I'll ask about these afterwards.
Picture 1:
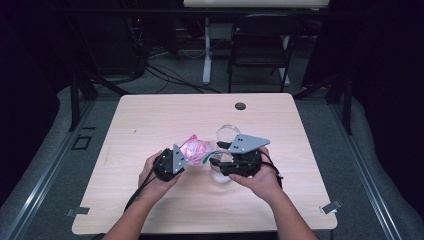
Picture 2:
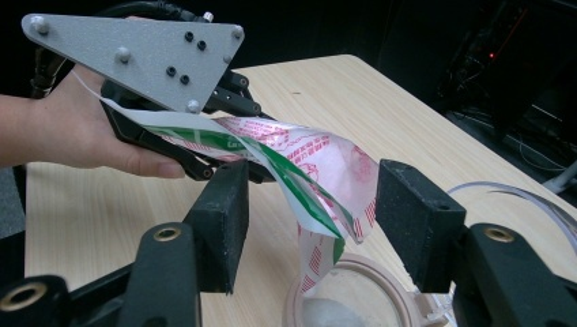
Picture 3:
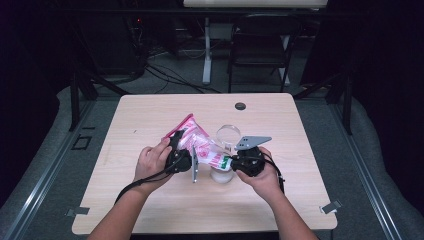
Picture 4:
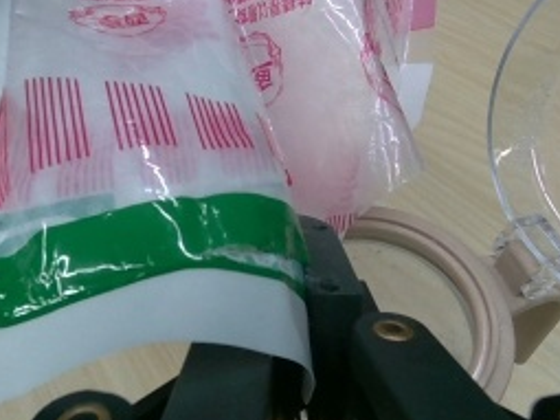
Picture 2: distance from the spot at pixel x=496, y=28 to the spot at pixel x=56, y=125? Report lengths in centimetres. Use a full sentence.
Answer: distance from the spot at pixel x=496, y=28 to the spot at pixel x=56, y=125 is roughly 212 cm
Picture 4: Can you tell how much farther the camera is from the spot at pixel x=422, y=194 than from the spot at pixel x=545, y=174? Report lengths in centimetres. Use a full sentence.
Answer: The depth offset of the spot at pixel x=422, y=194 relative to the spot at pixel x=545, y=174 is 15 cm.
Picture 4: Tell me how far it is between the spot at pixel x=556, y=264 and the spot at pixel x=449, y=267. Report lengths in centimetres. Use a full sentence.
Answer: As the crow flies, the spot at pixel x=556, y=264 to the spot at pixel x=449, y=267 is 3 cm.
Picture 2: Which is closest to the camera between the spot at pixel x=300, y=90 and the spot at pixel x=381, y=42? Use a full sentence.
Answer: Measured from the camera, the closer of the spot at pixel x=300, y=90 and the spot at pixel x=381, y=42 is the spot at pixel x=300, y=90.
